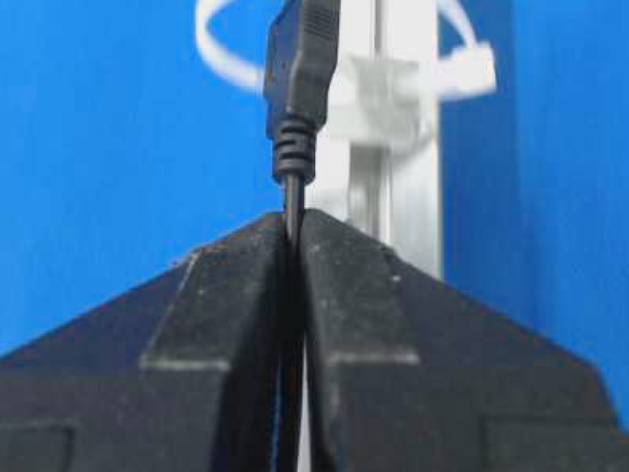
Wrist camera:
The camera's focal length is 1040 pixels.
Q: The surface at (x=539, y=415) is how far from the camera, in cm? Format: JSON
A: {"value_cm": 8.3}
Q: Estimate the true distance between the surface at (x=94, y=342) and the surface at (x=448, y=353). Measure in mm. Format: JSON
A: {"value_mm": 34}
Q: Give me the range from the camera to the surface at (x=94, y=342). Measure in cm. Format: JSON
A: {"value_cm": 9.9}
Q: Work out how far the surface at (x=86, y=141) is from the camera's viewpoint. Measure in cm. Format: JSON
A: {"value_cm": 24.6}
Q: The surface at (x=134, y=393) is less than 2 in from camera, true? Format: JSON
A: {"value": false}
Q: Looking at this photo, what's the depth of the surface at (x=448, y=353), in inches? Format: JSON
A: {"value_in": 3.7}
